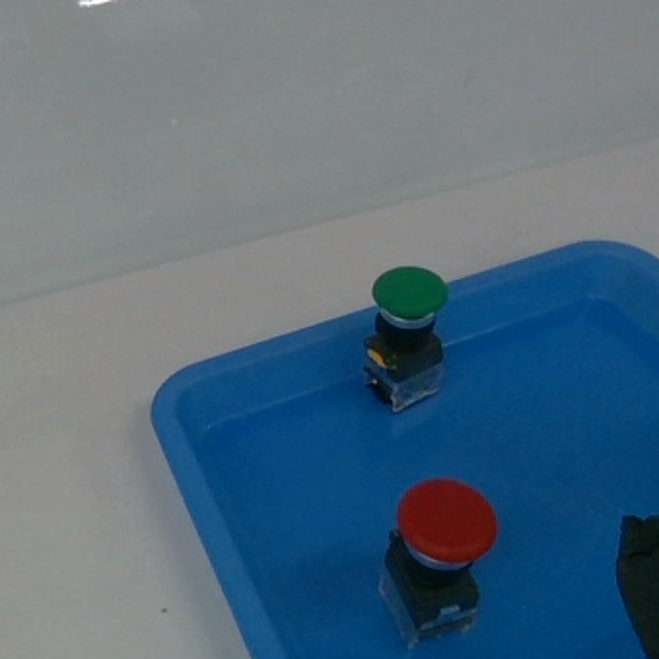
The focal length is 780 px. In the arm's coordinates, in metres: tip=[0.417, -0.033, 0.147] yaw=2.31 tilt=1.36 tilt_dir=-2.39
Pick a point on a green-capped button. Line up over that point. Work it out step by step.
Green-capped button: pixel (407, 294)
Spot straight below the gripper: below the picture
Gap right in the picture ≈ 0.069 m
Gap up in the picture ≈ 0.260 m
Picture right, in the arm's axes = (cos(yaw), sin(yaw)) = (cos(2.31), sin(2.31)) = (-0.674, 0.739)
Picture up, in the arm's axes = (-sin(yaw), cos(yaw)) = (-0.739, -0.674)
Move = gap right * picture right + gap up * picture up = 0.069 * (-0.674, 0.739) + 0.260 * (-0.739, -0.674) = (-0.239, -0.124) m
Target = tip + move = (0.417, -0.033) + (-0.239, -0.124) = (0.178, -0.157) m
Length of the move = sqrt((-0.239)^2 + (-0.124)^2) = 0.269 m
Already lined up (within 0.02 m)? 0.269 >= 0.02, so no
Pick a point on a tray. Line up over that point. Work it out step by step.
Tray: pixel (607, 395)
Spot straight below the gripper: below the picture
Gap right in the picture ≈ 0.184 m
Gap up in the picture ≈ 0.253 m
Picture right, in the arm's axes = (cos(yaw), sin(yaw)) = (cos(2.31), sin(2.31)) = (-0.674, 0.739)
Picture up, in the arm's axes = (-sin(yaw), cos(yaw)) = (-0.739, -0.674)
Move = gap right * picture right + gap up * picture up = 0.184 * (-0.674, 0.739) + 0.253 * (-0.739, -0.674) = (-0.311, -0.035) m
Target = tip + move = (0.417, -0.033) + (-0.311, -0.035) = (0.106, -0.068) m
Length of the move = sqrt((-0.311)^2 + (-0.035)^2) = 0.313 m
Already lined up (within 0.02 m)? 0.313 >= 0.02, so no
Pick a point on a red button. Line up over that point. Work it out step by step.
Red button: pixel (446, 521)
Spot straight below the gripper: below the picture
Gap right in the picture ≈ 0.060 m
Gap up in the picture ≈ 0.122 m
Picture right, in the arm's axes = (cos(yaw), sin(yaw)) = (cos(2.31), sin(2.31)) = (-0.674, 0.739)
Picture up, in the arm's axes = (-sin(yaw), cos(yaw)) = (-0.739, -0.674)
Move = gap right * picture right + gap up * picture up = 0.060 * (-0.674, 0.739) + 0.122 * (-0.739, -0.674) = (-0.131, -0.038) m
Target = tip + move = (0.417, -0.033) + (-0.131, -0.038) = (0.286, -0.071) m
Length of the move = sqrt((-0.131)^2 + (-0.038)^2) = 0.136 m
Already lined up (within 0.02 m)? 0.136 >= 0.02, so no
